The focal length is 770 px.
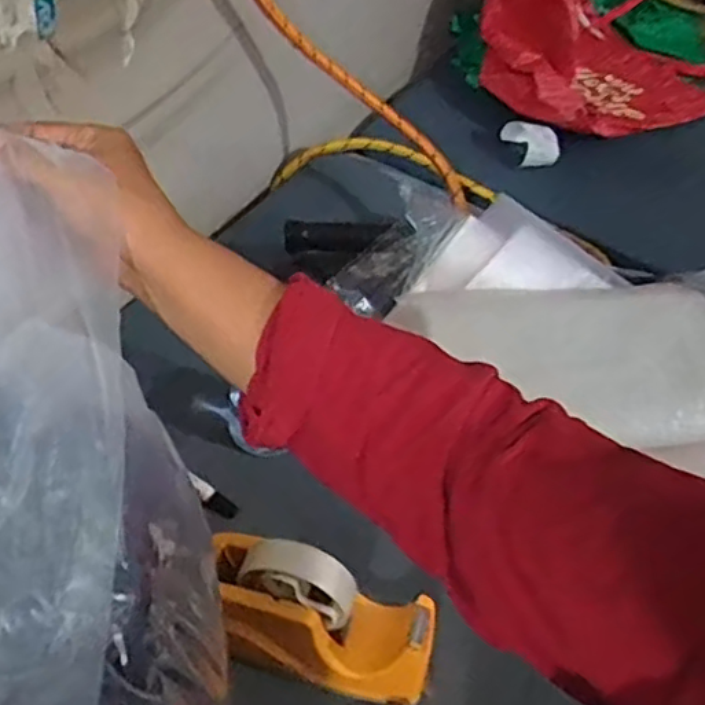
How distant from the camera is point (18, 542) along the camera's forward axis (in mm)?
301

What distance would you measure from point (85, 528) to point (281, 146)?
737 millimetres

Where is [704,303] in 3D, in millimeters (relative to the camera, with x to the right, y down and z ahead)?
(368, -52, 827)

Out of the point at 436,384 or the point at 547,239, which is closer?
the point at 436,384

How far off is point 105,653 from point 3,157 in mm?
253

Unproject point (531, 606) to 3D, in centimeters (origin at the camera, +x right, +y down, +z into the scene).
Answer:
(7.6, 10.8, 33.6)

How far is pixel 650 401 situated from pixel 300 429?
49.2cm

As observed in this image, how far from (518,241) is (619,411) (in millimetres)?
227

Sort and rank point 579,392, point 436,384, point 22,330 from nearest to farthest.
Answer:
point 22,330
point 436,384
point 579,392

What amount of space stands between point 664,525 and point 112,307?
25.9cm

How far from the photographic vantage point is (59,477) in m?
0.318

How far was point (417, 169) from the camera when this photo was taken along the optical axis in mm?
1069

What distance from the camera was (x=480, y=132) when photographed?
1.191 meters

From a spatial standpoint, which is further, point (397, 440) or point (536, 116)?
point (536, 116)

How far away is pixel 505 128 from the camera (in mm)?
1159

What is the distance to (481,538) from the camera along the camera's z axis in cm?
35.4

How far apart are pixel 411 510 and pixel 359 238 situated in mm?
459

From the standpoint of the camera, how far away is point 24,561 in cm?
30.0

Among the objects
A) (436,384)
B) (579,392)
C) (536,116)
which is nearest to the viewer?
(436,384)

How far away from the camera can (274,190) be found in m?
1.000

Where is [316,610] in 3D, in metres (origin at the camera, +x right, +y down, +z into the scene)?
(-0.026, 0.189, 0.570)

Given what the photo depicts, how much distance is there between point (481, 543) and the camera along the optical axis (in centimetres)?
35.6

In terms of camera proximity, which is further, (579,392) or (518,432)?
(579,392)
